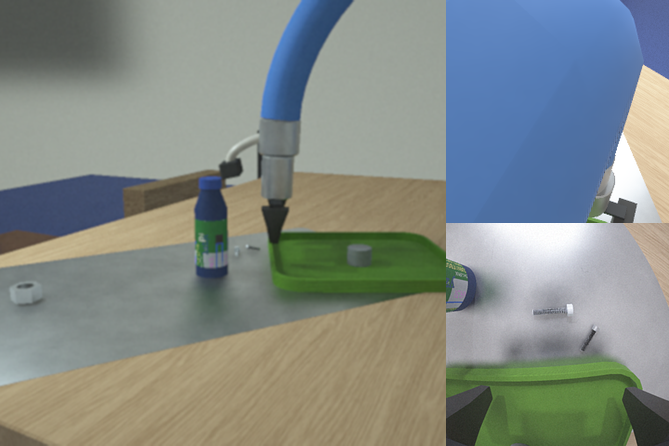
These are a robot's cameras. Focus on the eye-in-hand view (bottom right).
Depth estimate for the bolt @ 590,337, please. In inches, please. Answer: Maybe 4.7 inches.
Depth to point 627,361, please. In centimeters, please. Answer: I'd say 13.1 centimeters.
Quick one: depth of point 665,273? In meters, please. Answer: It's about 0.114 meters away.
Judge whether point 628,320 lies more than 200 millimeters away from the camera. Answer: No.
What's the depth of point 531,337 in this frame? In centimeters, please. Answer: I'd estimate 12.4 centimeters.
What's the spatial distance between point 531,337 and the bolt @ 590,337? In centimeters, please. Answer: That's roughly 5.0 centimeters.
